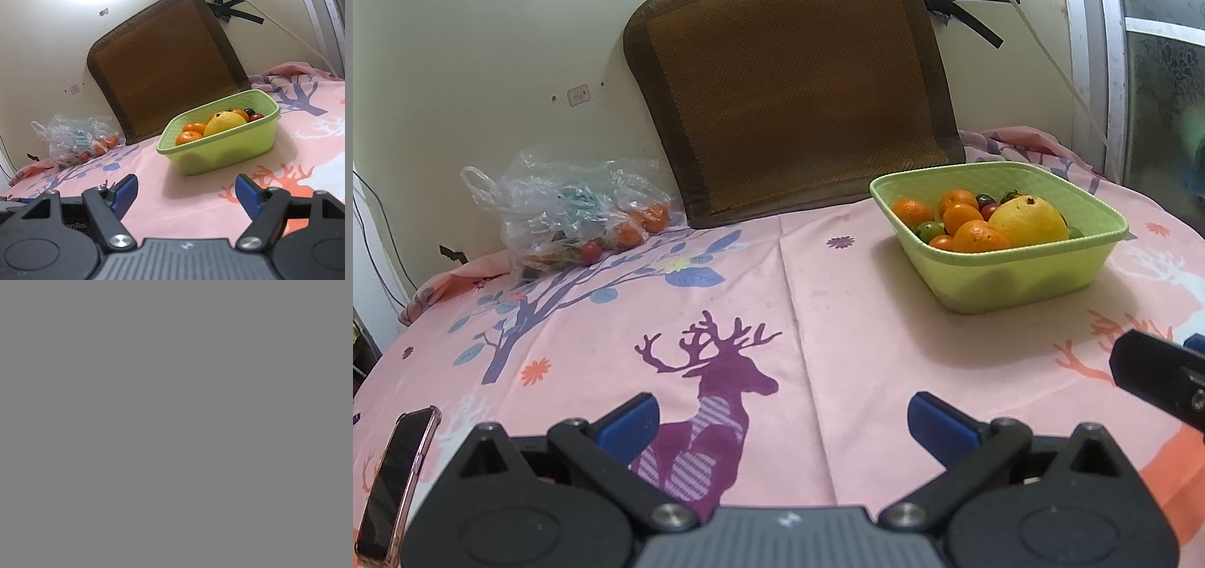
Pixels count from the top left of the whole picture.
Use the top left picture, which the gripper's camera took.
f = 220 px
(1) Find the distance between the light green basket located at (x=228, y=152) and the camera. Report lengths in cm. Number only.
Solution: 26.7
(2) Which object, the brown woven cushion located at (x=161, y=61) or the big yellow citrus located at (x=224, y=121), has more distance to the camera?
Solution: brown woven cushion
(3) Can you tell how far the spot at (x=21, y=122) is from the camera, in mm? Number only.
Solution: 748
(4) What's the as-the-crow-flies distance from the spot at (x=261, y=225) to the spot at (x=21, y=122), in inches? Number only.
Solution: 37.3
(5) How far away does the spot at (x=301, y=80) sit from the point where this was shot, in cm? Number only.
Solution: 46.7
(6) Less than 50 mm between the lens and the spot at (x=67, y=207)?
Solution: no
